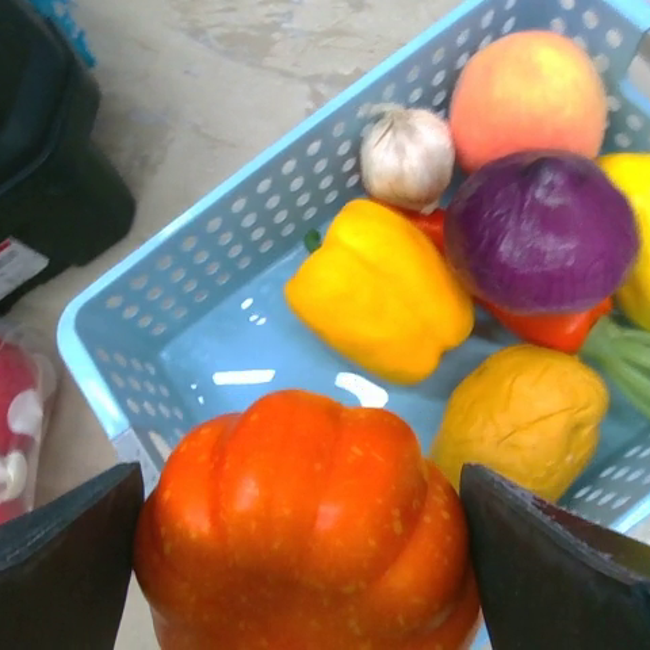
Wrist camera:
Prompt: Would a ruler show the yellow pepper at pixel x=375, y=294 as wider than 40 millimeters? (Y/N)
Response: Y

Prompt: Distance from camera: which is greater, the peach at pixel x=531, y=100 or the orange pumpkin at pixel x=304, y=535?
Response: The more distant is the peach.

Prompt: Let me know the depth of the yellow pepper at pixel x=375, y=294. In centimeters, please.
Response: Roughly 25.7 centimeters.

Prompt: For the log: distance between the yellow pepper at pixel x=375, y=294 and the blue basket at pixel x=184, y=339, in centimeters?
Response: approx 13.0 centimeters

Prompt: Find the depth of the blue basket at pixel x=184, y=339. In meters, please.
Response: Estimated at 0.338 meters.

